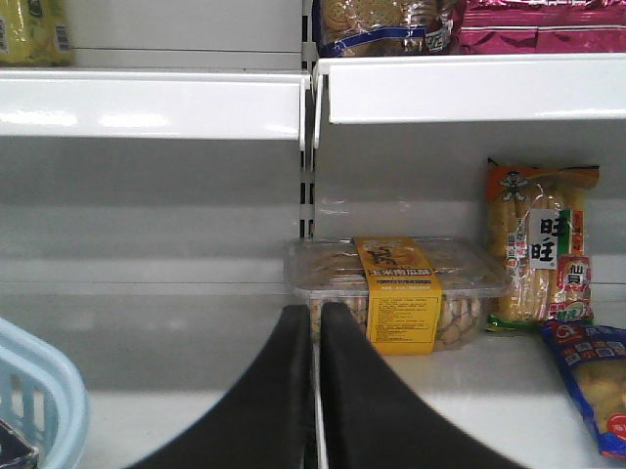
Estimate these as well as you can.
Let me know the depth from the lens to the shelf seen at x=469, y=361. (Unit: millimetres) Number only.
524
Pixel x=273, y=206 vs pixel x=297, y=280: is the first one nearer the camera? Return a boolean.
False
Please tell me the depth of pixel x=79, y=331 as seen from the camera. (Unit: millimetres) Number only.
581
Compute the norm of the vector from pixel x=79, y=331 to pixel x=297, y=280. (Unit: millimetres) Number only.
277
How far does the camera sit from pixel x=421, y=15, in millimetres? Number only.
456
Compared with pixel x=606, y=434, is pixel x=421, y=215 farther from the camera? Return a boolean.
True
